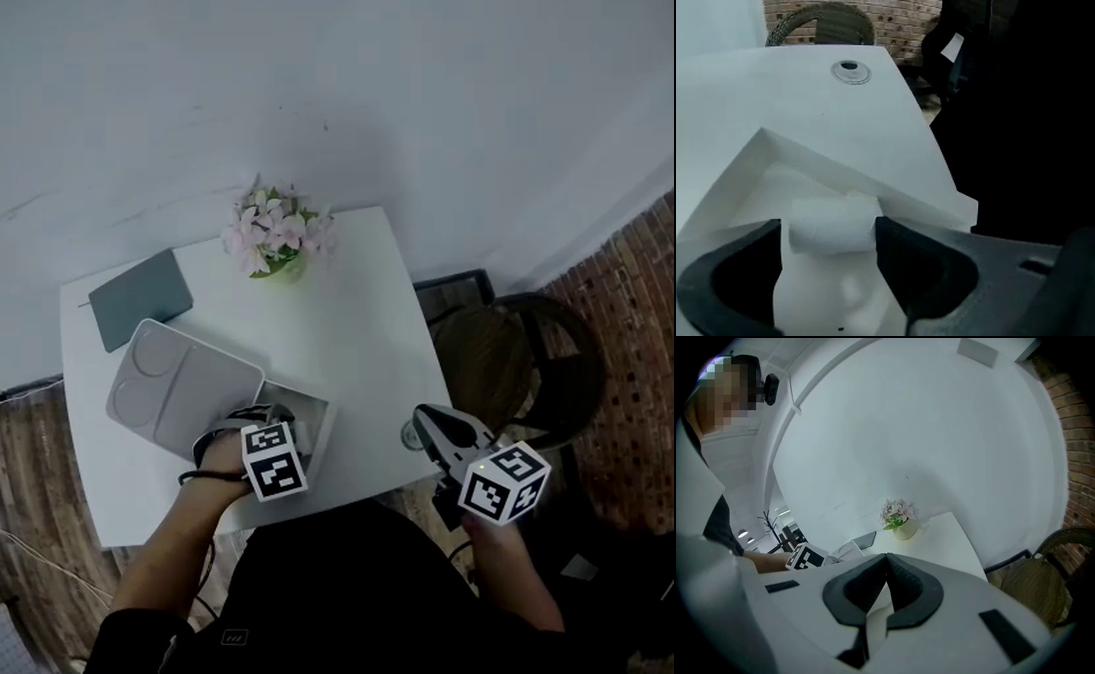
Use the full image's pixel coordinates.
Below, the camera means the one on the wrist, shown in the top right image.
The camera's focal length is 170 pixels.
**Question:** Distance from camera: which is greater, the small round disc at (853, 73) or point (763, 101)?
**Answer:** the small round disc at (853, 73)

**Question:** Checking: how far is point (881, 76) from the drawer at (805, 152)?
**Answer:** ~21.7 cm

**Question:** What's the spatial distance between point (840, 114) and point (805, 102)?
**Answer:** ~5.2 cm

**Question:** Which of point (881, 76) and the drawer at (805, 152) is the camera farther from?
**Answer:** point (881, 76)

